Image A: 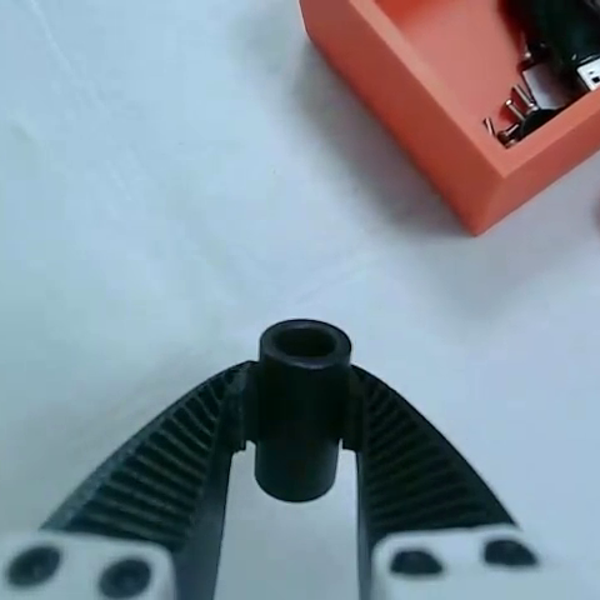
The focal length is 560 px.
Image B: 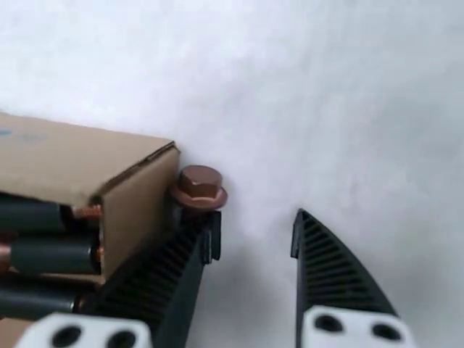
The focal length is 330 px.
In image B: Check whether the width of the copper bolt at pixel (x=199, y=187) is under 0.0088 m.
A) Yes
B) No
B
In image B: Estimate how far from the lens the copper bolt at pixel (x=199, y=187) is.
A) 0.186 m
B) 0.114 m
B
